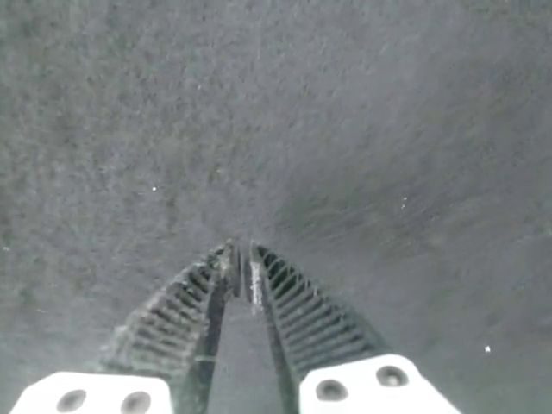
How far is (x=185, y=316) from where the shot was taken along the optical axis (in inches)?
3.69

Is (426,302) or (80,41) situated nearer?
(80,41)

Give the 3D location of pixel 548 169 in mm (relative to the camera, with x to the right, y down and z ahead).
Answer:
(105, -12, 148)

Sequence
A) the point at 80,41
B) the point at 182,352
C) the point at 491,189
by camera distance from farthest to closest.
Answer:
the point at 491,189 → the point at 80,41 → the point at 182,352

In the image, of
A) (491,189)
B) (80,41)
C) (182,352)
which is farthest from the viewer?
(491,189)

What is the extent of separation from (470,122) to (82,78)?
5.36 inches

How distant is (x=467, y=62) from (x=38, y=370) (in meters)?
0.198

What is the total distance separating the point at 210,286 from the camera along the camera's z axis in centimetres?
10.4

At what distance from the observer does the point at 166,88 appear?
133 mm

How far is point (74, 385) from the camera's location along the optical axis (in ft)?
0.242

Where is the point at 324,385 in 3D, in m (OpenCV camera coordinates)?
(0.010, 0.036, 0.076)

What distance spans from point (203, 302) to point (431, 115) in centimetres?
10.3

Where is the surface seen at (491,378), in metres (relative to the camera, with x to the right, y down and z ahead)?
(0.094, 0.076, 0.168)

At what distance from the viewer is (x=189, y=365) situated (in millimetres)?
81

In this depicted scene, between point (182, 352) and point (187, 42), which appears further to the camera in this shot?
point (187, 42)

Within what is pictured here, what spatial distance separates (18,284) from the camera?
14.6cm

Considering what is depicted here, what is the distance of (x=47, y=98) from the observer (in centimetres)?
13.2

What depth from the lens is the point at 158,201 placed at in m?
0.142

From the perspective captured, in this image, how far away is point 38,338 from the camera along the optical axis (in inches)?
5.96

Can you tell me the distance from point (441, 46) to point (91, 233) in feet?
0.460

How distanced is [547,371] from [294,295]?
141 millimetres

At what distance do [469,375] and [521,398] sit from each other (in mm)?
29
